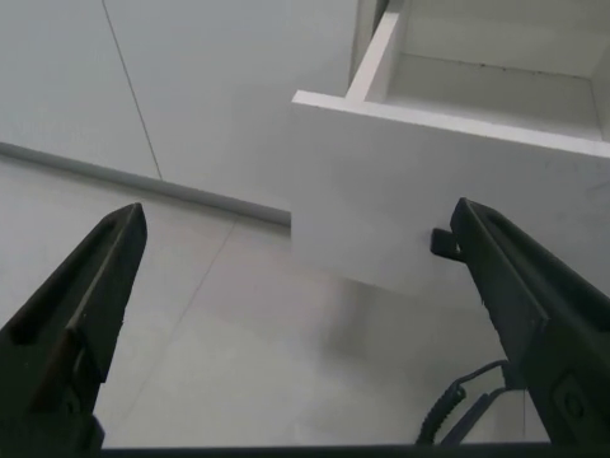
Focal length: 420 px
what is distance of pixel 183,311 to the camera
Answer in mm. 750 millimeters
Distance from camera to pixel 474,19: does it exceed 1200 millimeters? no
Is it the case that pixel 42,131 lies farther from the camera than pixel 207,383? yes
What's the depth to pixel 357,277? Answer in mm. 433 millimeters
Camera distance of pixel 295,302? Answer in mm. 760 millimeters
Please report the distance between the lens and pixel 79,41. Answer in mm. 632 millimeters
